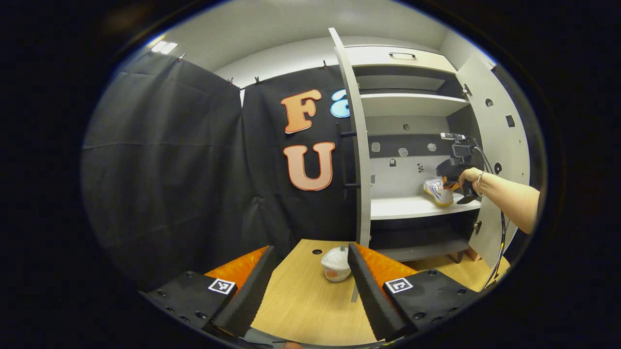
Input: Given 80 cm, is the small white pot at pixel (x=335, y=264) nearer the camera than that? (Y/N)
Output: Y
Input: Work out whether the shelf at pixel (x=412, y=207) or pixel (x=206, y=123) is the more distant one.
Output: I'd go with pixel (x=206, y=123).
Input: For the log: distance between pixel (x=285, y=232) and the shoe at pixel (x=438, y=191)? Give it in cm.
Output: ~88.8 cm
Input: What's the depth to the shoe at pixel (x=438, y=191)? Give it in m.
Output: 0.419 m, roughly.
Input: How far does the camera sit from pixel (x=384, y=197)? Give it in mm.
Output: Looks like 646 mm.
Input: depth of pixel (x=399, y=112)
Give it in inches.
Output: Around 22.4 in.
